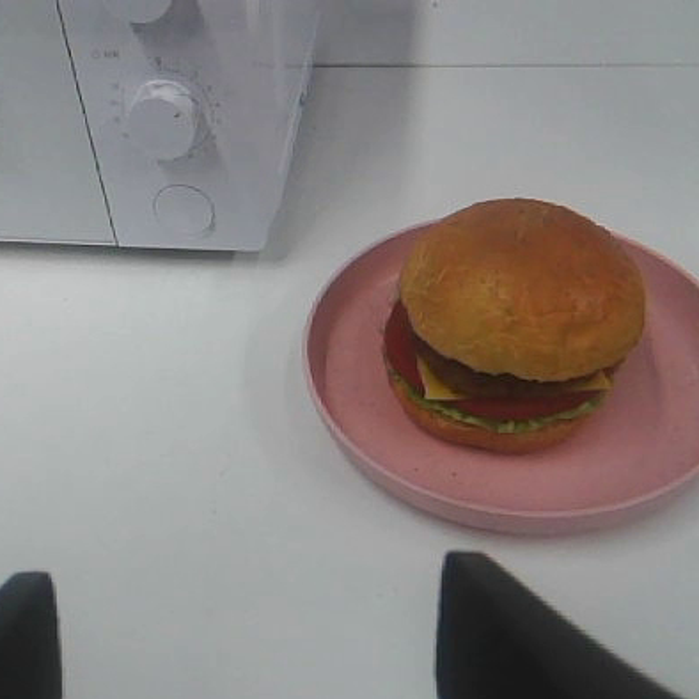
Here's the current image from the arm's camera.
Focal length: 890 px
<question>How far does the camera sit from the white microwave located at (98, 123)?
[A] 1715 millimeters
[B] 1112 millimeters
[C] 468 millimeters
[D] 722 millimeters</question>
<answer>C</answer>
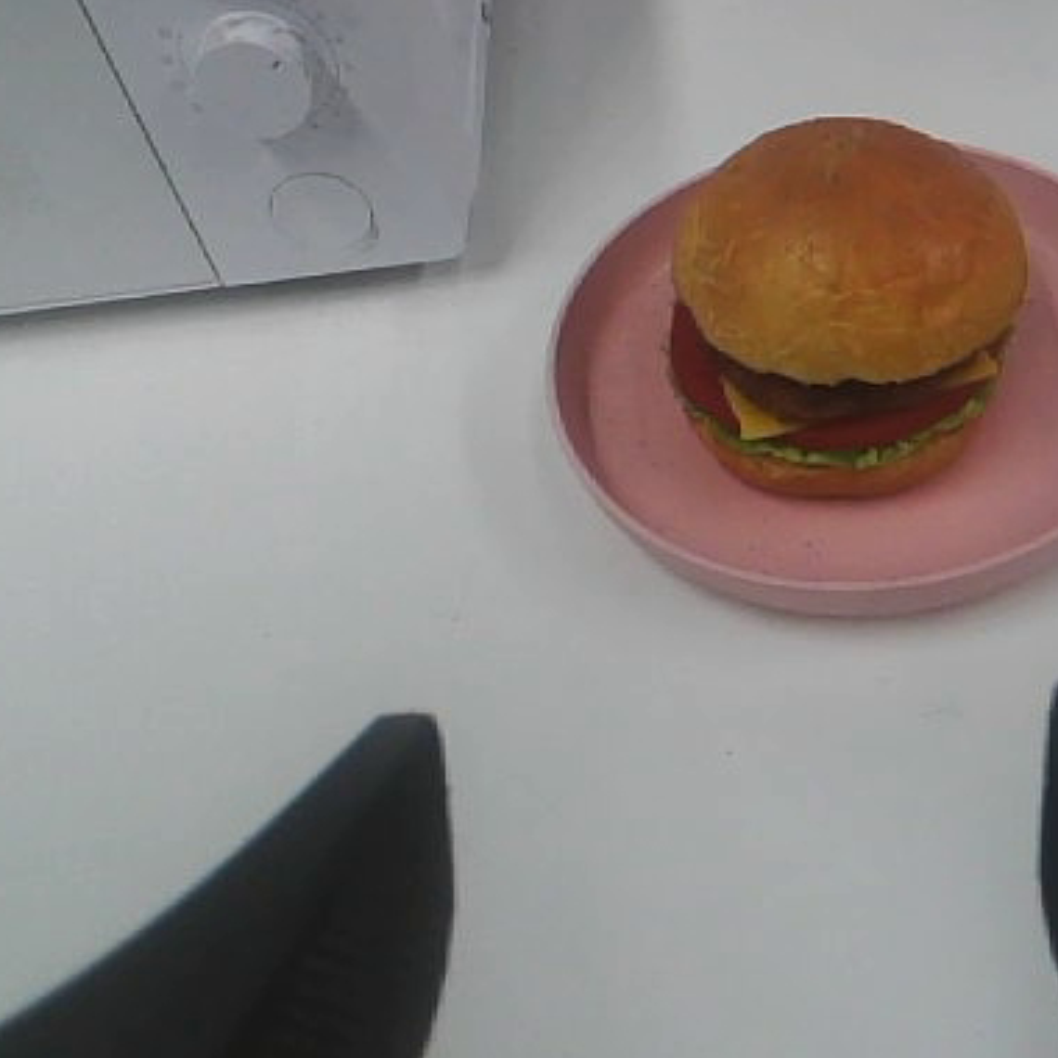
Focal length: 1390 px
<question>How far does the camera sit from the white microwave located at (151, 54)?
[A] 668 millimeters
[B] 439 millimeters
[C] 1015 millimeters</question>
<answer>B</answer>
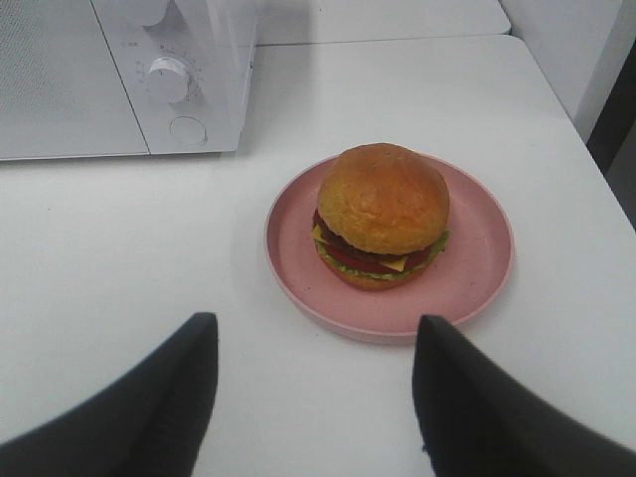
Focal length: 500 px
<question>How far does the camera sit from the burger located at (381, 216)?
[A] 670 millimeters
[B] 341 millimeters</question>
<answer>B</answer>
